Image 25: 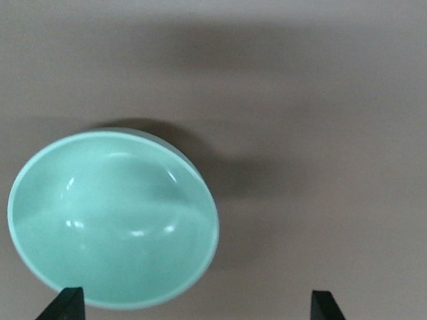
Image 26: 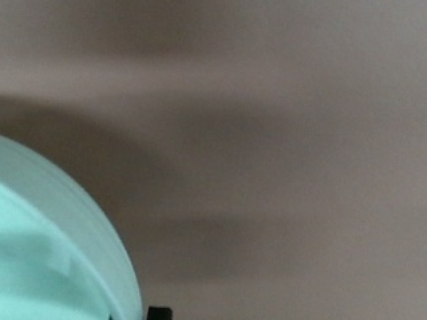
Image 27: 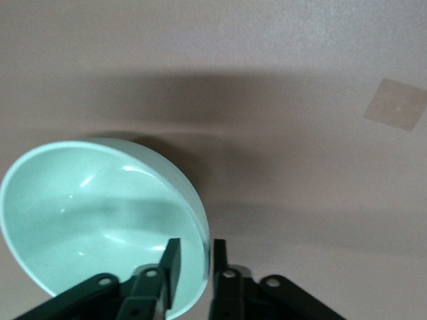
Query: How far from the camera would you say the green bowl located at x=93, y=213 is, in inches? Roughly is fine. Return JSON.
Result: {"value_in": 8}
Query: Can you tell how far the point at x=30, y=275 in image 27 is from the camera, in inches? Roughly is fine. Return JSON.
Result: {"value_in": 7}
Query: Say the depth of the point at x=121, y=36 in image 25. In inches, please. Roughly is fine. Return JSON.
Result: {"value_in": 10}
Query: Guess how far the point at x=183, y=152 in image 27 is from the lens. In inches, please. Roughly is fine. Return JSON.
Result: {"value_in": 7}
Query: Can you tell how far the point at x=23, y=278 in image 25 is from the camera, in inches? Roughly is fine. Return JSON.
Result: {"value_in": 13}
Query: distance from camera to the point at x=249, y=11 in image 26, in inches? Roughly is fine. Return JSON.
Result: {"value_in": 7}
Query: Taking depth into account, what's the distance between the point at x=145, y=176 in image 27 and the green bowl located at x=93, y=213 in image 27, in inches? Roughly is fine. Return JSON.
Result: {"value_in": 2}
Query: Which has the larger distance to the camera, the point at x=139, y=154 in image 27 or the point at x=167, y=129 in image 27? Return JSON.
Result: {"value": "point at x=167, y=129 in image 27"}
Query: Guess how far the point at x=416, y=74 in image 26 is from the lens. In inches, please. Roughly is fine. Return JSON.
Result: {"value_in": 7}
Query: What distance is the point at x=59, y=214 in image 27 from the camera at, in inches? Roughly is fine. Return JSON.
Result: {"value_in": 7}
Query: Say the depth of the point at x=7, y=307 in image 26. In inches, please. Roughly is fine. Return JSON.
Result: {"value_in": 8}
